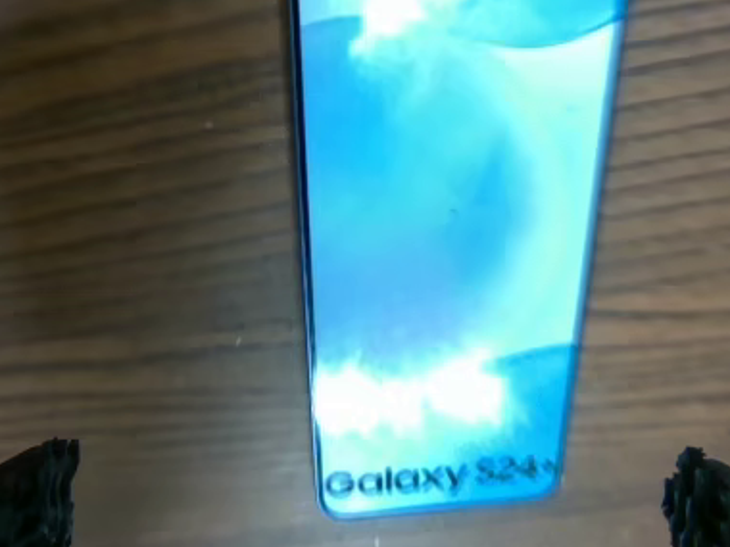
**What is the remaining forward travel for the fingers to reach the phone at (456, 23)? Round it.**
About 7 cm.

**Gripper aimed at the phone at (456, 23), within 3 cm?**
Nope.

